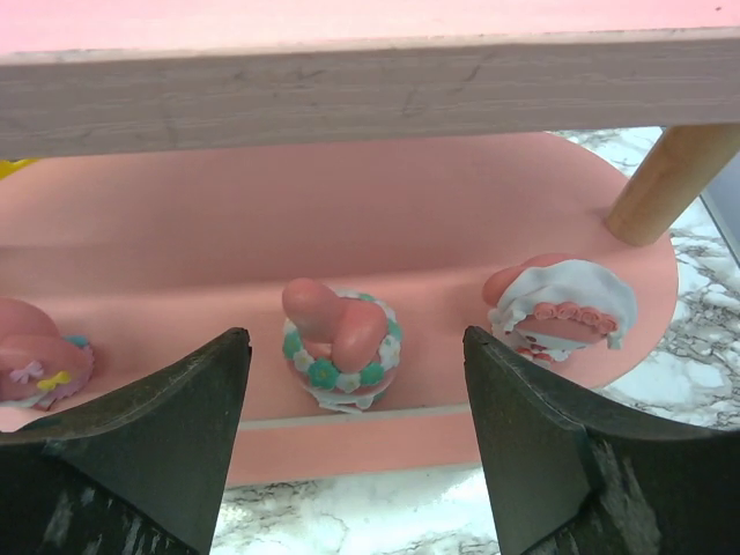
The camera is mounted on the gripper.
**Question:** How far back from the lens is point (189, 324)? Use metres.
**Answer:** Maybe 0.216m.

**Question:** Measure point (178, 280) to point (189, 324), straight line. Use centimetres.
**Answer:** Approximately 2.6cm.

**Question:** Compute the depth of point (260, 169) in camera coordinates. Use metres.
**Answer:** Roughly 0.267m from the viewpoint.

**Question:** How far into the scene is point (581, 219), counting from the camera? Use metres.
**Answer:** Its depth is about 0.253m.

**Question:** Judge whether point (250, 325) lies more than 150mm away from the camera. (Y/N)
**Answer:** Y

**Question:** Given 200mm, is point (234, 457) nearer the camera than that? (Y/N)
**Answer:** N

